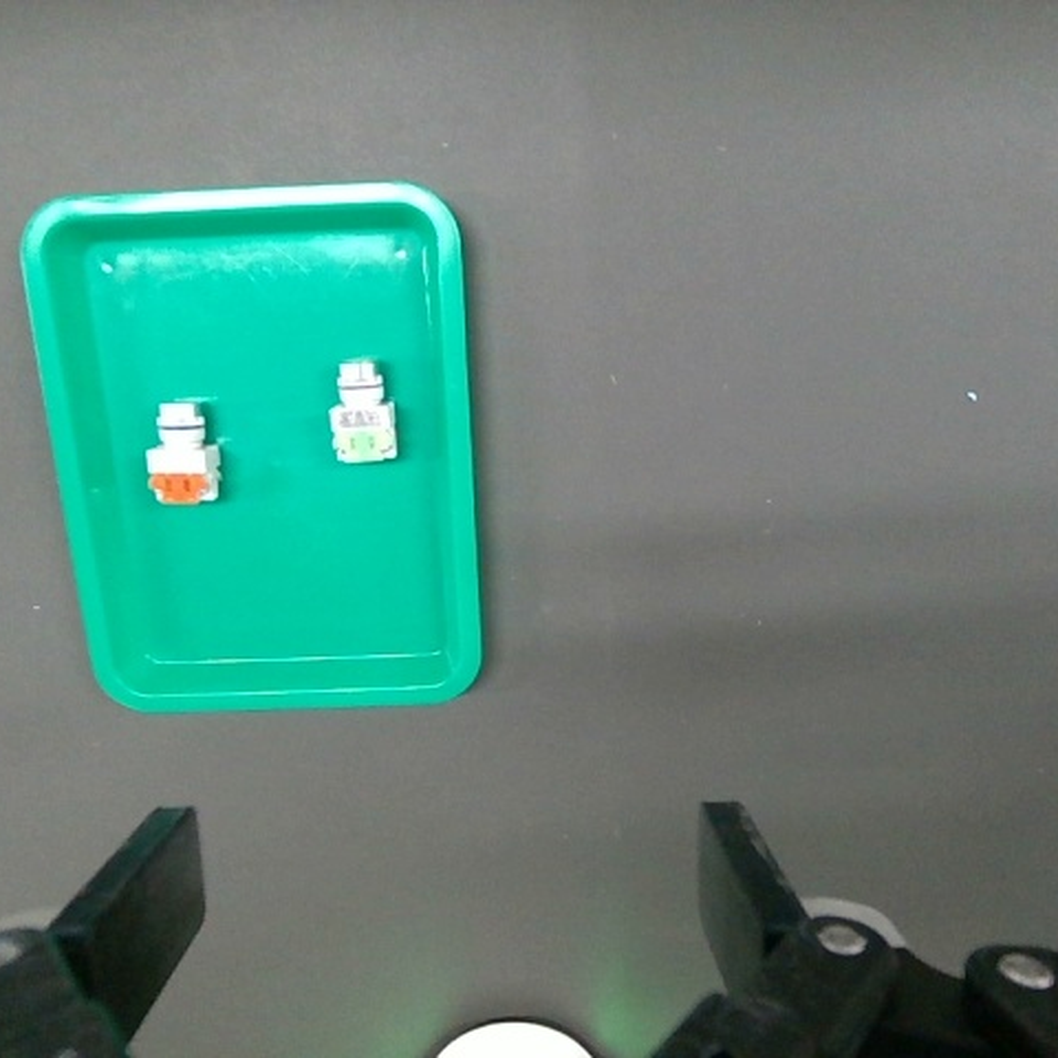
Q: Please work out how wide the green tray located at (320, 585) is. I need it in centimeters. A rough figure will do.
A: Roughly 26 cm
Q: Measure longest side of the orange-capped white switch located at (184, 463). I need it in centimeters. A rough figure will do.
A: Roughly 6 cm
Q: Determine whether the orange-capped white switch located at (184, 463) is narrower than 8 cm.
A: Yes
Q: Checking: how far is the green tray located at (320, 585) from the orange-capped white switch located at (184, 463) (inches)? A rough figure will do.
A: Roughly 5 in
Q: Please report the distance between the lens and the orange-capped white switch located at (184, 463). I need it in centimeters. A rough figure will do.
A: Roughly 54 cm
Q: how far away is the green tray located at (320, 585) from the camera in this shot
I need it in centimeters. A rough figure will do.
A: Roughly 59 cm
